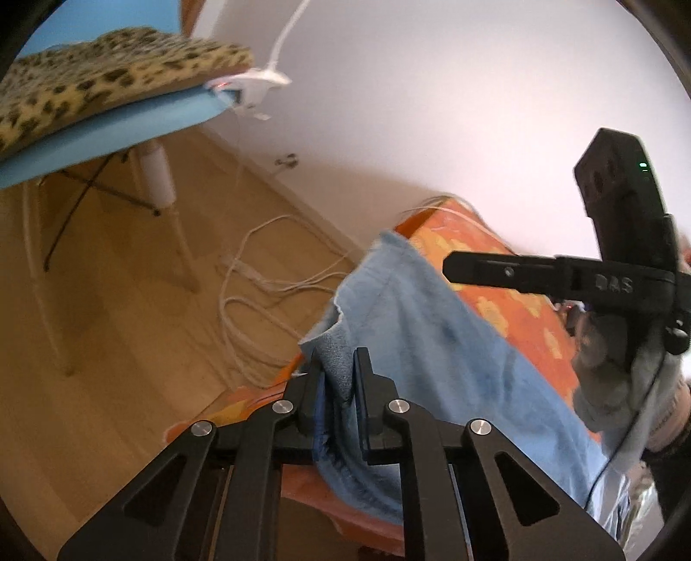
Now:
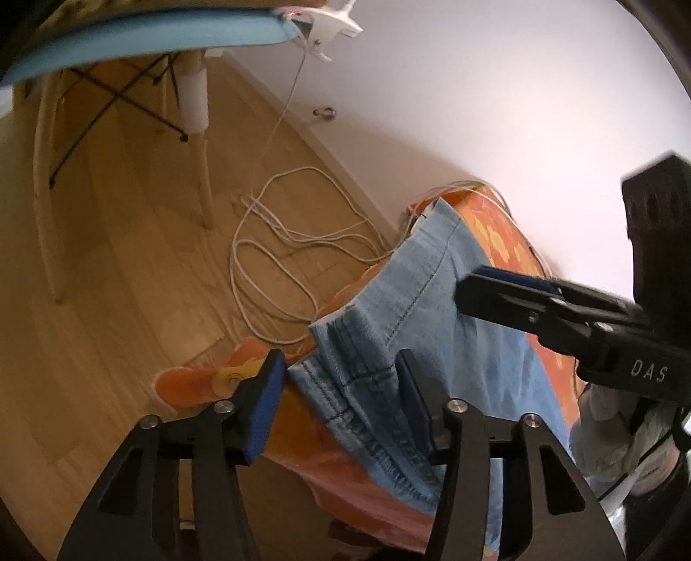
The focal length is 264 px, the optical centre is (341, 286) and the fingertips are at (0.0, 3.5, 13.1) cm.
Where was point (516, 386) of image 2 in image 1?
[496, 392]
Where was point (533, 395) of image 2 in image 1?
[521, 394]
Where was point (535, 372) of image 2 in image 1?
[521, 372]
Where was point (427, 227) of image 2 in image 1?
[376, 259]
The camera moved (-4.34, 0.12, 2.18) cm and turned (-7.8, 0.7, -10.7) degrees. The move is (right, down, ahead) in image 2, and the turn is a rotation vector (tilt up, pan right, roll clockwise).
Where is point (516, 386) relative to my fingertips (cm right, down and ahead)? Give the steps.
Same point in image 1: (496, 392)
Lens distortion: too large to triangulate
Depth ≈ 19.4 cm
Right of the camera ≈ 16.4 cm
Down from the camera ≈ 9.3 cm
Offset = (right, down, depth) - fingertips = (16.4, 9.3, 19.4) - (0.0, 3.5, 13.1) = (16.4, 5.8, 6.3) cm
Would closing now pinch that exact spot? no
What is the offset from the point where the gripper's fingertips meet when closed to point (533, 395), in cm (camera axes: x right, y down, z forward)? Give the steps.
Same point in image 1: (521, 394)
Lens distortion: too large to triangulate
Depth ≈ 21.7 cm
Right of the camera ≈ 21.3 cm
Down from the camera ≈ 12.1 cm
Offset = (right, down, depth) - fingertips = (21.3, 12.1, 21.7) - (0.0, 3.5, 13.1) = (21.3, 8.6, 8.6) cm
Would closing now pinch that exact spot? no
